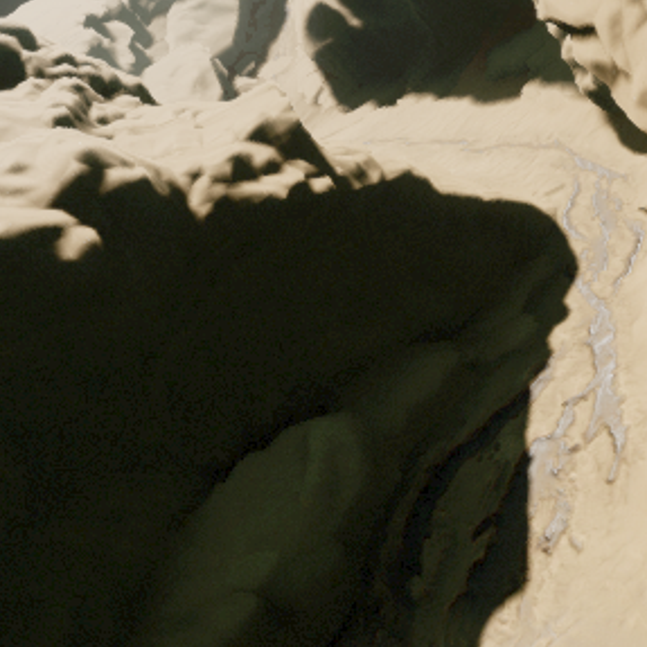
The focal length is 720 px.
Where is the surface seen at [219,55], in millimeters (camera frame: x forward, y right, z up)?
(53372, -7632, 18929)

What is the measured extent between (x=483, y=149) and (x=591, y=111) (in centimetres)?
456

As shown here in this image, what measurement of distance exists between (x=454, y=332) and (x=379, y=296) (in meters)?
2.27

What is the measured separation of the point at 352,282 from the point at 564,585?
8016mm

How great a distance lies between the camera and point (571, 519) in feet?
39.3

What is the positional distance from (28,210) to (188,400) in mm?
6482

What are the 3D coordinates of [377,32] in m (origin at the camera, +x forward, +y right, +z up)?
(38.47, 2.57, 14.51)

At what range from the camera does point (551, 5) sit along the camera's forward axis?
13.4 meters

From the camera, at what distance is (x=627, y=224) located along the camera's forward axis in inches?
753

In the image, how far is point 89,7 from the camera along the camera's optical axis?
52319 millimetres

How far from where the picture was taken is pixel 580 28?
12.9 meters

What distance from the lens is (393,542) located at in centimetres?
1349

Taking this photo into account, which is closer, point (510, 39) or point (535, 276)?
point (535, 276)

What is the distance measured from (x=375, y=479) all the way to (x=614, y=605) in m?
4.52

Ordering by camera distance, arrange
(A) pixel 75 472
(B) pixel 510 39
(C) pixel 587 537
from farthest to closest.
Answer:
1. (B) pixel 510 39
2. (A) pixel 75 472
3. (C) pixel 587 537

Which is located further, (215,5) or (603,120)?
(215,5)

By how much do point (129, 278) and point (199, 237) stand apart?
2.06 m

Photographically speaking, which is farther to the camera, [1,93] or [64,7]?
[64,7]

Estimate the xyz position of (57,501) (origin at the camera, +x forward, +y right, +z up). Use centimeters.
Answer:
(1331, -515, -346)

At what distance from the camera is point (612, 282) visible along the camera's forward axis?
17220 millimetres

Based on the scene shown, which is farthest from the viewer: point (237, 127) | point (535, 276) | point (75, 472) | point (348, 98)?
point (348, 98)

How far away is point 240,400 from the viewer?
16473 millimetres

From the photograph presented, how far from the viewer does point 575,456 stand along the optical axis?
13.0 m
